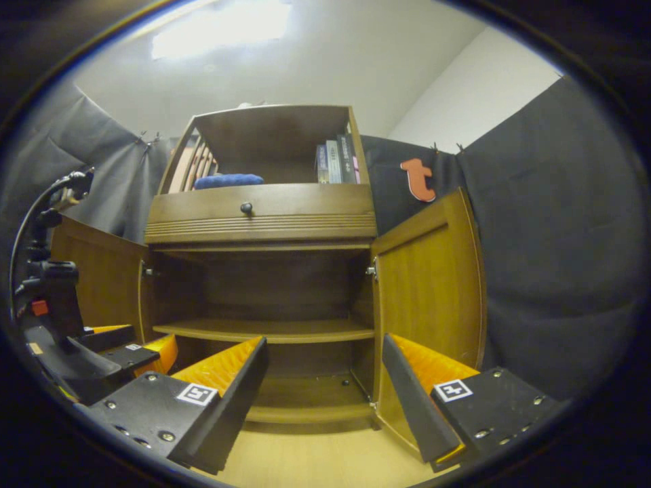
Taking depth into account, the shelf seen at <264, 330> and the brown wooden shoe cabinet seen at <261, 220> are 13.1 in apart.
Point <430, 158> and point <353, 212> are 38.7 in apart.
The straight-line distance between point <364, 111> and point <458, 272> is 100.3 in.
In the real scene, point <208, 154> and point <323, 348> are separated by 40.7 in, point to point.
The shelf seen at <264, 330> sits 20.7 in from the camera.
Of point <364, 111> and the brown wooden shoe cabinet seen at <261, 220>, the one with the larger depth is point <364, 111>.
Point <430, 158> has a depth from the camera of 43.5 in.
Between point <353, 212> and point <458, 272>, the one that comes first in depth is point <458, 272>.
